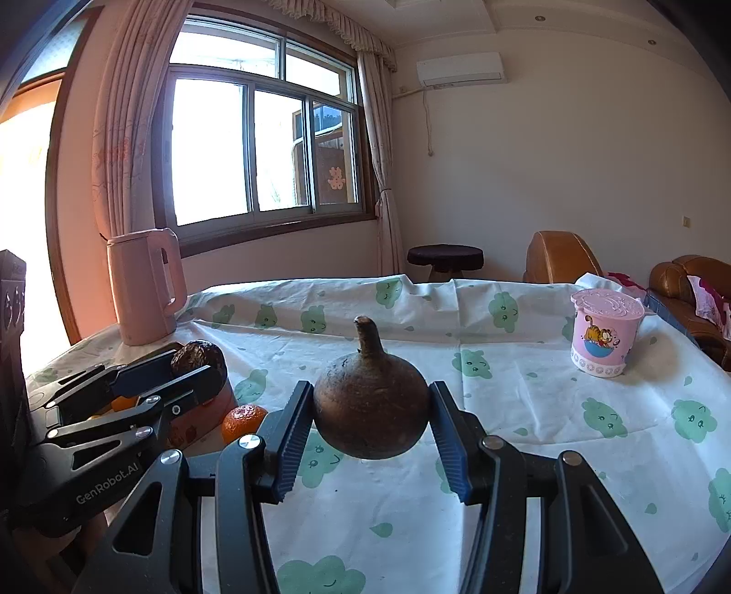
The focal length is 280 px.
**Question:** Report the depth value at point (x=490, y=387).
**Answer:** 265 mm

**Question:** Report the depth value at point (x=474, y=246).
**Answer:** 2286 mm

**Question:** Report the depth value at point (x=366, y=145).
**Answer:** 2120 mm

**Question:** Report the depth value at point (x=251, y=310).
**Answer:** 467 mm

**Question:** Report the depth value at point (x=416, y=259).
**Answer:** 2043 mm

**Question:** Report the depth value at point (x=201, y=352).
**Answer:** 148 mm

